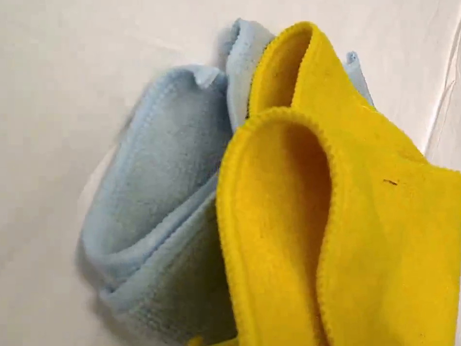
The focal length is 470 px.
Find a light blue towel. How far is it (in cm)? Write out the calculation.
Position in the image: (149, 229)
Edge pixels: (152, 334), (186, 66)
Apparent size = sqrt((186 - 152)**2 + (334 - 66)**2) = 270 px
Real size ~ 8.5 cm
Distance = focal length * real size / apparent size = 470 * 8.5 / 270 = 14.8 cm
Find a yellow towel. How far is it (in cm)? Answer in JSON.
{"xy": [340, 226], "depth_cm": 11.6}
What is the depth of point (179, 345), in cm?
15.0
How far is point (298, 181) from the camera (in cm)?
12.0
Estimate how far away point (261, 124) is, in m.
0.12
